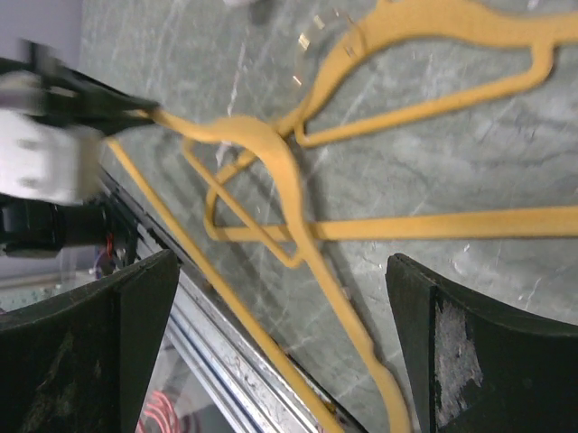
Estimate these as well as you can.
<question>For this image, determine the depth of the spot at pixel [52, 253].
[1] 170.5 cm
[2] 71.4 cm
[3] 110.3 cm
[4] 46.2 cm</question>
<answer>[4] 46.2 cm</answer>
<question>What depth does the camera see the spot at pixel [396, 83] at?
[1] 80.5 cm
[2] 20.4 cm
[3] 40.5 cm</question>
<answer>[2] 20.4 cm</answer>
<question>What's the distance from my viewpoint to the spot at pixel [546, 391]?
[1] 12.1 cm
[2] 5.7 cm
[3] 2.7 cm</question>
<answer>[2] 5.7 cm</answer>
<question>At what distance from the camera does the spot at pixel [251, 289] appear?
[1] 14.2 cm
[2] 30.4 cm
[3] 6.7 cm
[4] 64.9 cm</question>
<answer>[2] 30.4 cm</answer>
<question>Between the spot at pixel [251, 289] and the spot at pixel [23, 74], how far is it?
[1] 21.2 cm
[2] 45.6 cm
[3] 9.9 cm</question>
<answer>[1] 21.2 cm</answer>
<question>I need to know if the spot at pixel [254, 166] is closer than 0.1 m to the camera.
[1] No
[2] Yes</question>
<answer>[1] No</answer>
